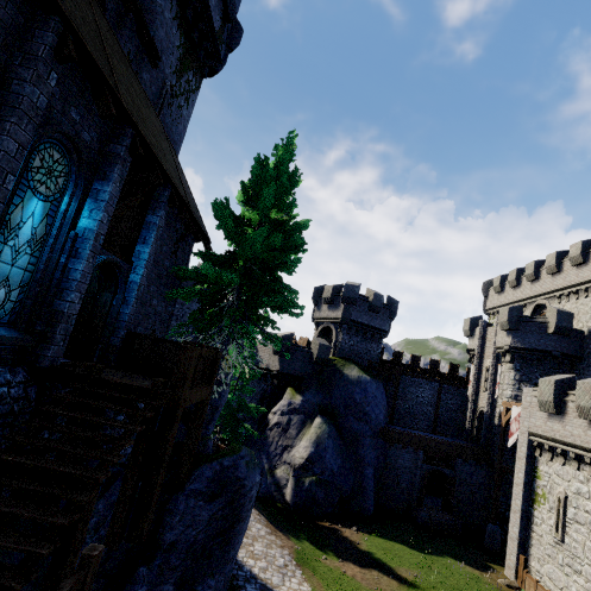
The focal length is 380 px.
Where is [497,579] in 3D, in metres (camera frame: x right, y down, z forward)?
(11.34, 15.86, 20.96)

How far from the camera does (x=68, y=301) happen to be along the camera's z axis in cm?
863

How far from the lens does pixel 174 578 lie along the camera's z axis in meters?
10.5

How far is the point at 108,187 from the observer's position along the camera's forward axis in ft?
29.9

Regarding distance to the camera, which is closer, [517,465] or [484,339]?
[517,465]

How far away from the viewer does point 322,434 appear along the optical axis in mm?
27850

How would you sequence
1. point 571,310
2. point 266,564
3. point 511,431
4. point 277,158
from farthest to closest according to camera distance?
point 571,310, point 511,431, point 266,564, point 277,158

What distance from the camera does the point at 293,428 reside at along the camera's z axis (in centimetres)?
2909

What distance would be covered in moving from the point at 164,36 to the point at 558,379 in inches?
1020

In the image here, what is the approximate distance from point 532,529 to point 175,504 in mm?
20986

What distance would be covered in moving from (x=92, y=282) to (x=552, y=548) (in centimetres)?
2482

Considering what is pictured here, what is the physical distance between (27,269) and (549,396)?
939 inches

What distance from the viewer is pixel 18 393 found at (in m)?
7.60

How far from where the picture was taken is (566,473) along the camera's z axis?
19.4 metres

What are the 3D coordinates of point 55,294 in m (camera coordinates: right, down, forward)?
(-5.21, -0.04, 8.59)

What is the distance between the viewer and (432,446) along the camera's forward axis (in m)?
29.8

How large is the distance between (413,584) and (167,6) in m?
29.0

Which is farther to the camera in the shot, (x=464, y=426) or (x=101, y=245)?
(x=464, y=426)

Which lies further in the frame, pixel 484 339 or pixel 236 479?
pixel 484 339

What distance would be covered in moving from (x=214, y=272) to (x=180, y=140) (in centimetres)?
1093

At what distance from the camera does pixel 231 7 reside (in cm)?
2080

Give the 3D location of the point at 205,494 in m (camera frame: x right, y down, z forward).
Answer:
(-2.51, 5.59, 10.99)

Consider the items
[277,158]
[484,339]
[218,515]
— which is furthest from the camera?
[484,339]
